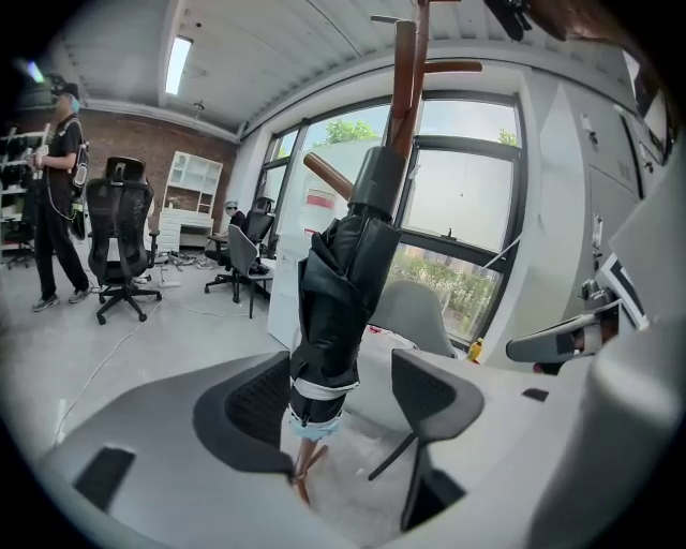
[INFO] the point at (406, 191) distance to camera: 117.0 centimeters
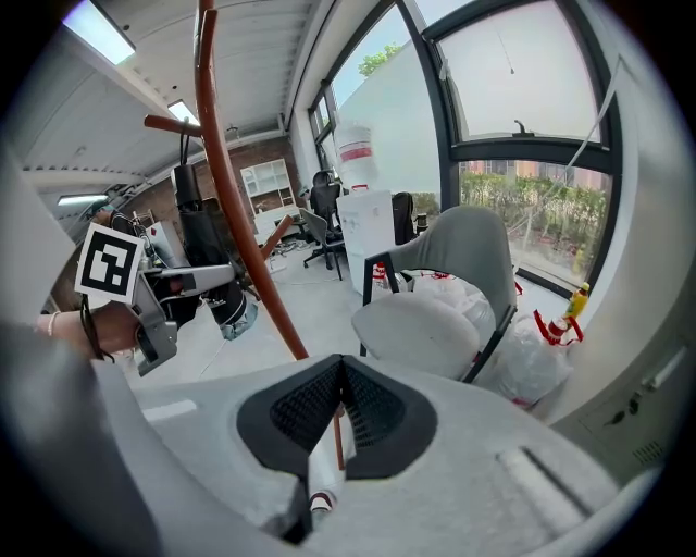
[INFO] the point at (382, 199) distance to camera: 101.4 centimeters
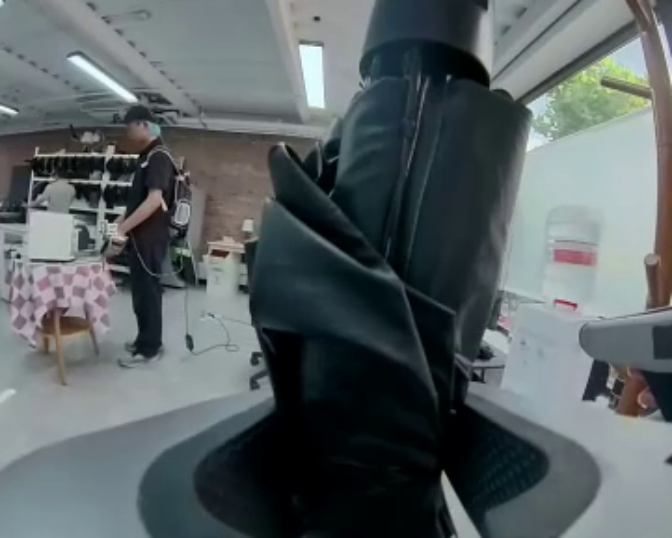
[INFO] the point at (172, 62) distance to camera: 260.0 centimeters
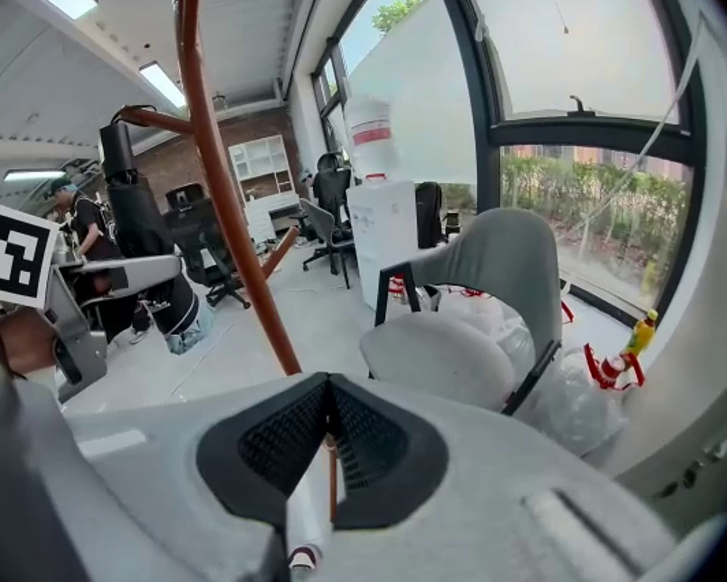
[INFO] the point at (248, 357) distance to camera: 120.2 centimeters
